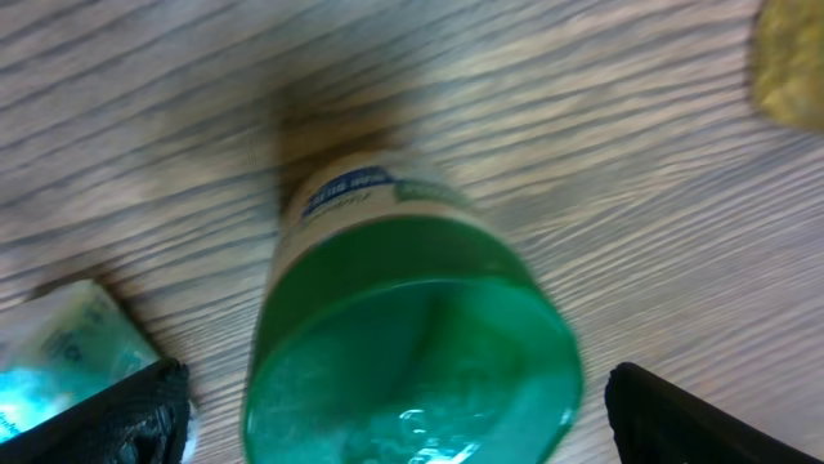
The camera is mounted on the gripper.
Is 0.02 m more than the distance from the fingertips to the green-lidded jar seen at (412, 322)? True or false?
False
